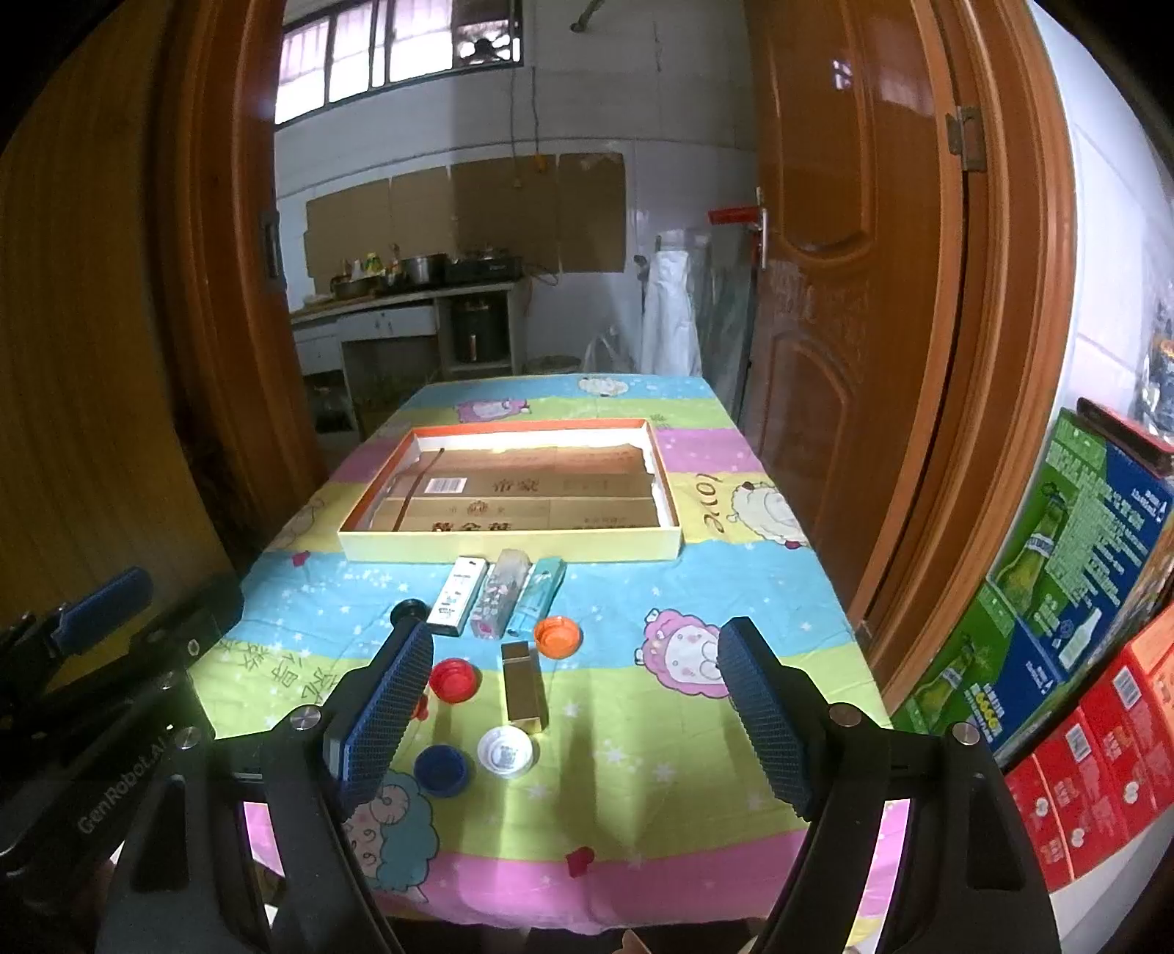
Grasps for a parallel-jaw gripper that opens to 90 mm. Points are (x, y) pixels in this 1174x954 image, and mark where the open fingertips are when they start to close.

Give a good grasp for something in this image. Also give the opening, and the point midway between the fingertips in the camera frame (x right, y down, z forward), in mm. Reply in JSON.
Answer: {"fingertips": [[440, 813], [442, 738]], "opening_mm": 50, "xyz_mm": [-77, 152, 212]}

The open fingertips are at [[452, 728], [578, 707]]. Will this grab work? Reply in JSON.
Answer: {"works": true}

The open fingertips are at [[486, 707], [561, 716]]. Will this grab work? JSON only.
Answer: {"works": true}

